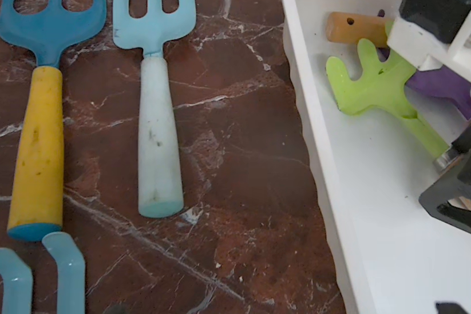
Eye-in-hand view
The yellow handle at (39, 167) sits 21.5 cm from the camera.
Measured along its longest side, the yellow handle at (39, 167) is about 10.2 cm.
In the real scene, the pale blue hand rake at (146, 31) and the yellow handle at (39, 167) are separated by 11.5 cm, point to point.
